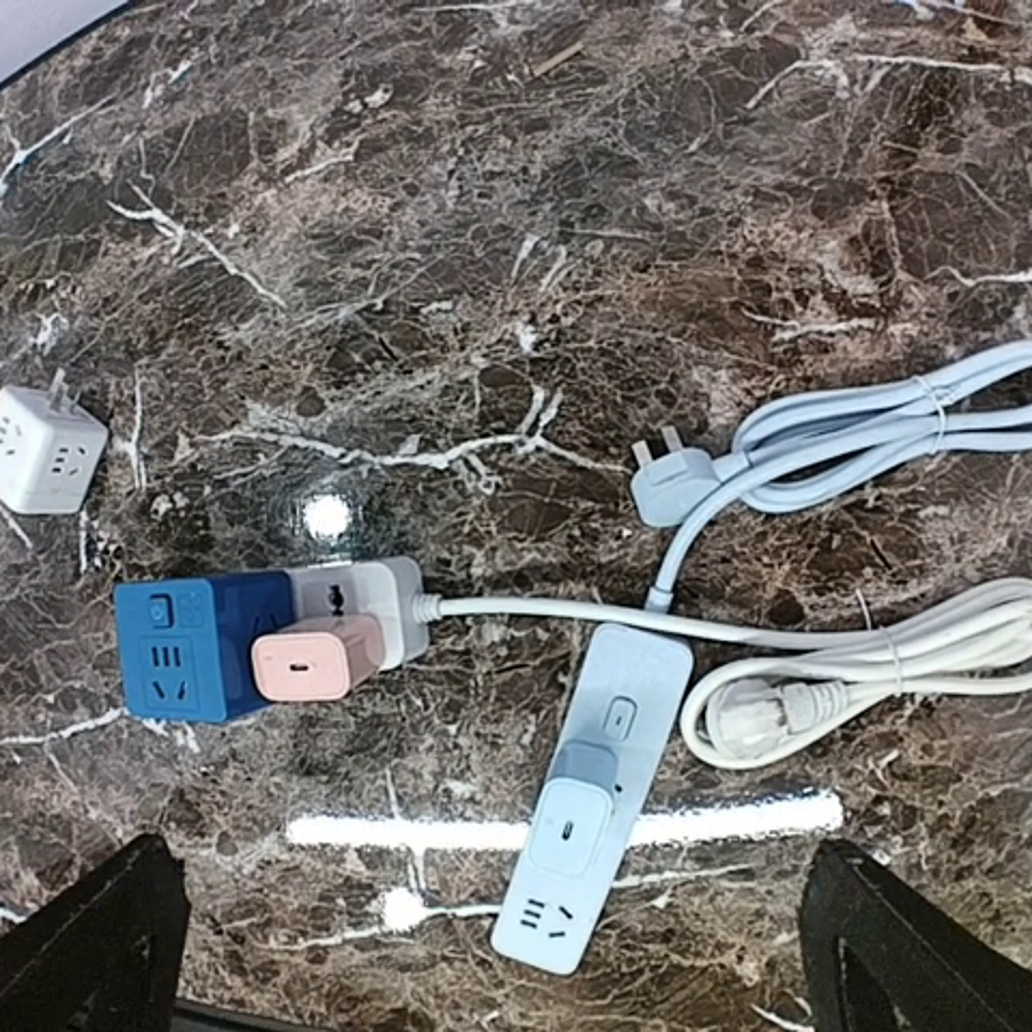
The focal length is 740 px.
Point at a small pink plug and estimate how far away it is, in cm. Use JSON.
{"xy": [310, 661], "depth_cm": 28.1}
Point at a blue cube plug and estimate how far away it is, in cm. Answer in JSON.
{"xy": [185, 633], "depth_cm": 27.8}
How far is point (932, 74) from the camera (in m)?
0.28
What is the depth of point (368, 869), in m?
0.36
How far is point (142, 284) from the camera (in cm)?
39.3
